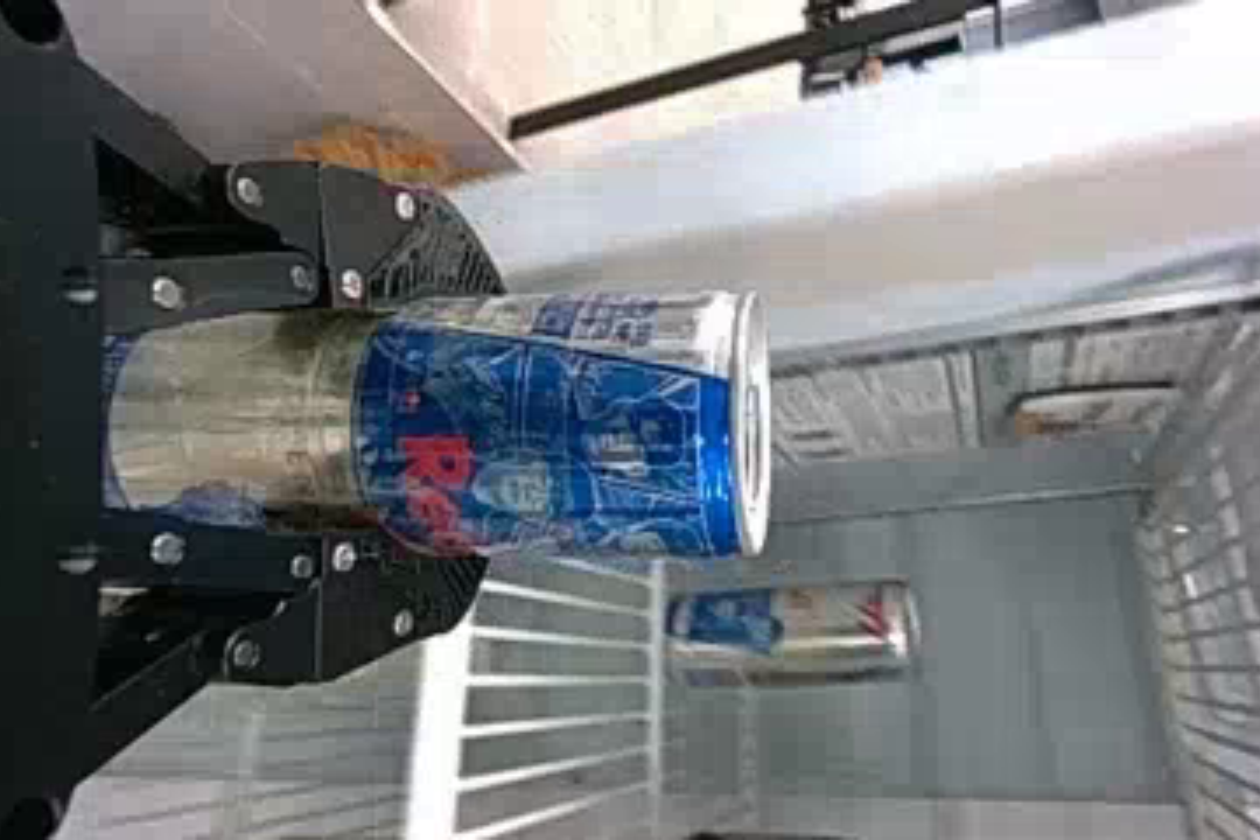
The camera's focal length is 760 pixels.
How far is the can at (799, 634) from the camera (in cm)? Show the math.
True span ≈ 13.2 cm
Edges: (666, 642), (914, 629)
Span in pixels = sqrt((914 - 666)^2 + (642 - 629)^2) = 248 px
Depth = focal length * true span / span in pixels = 760 * 13.2 / 248 = 40.5 cm
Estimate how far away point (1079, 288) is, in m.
0.238
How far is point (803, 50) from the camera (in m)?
1.206
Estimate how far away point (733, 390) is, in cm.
13.4
